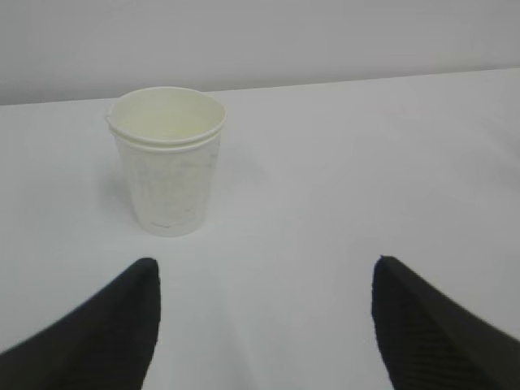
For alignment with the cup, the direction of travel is left.
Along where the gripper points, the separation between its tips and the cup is 5 inches.
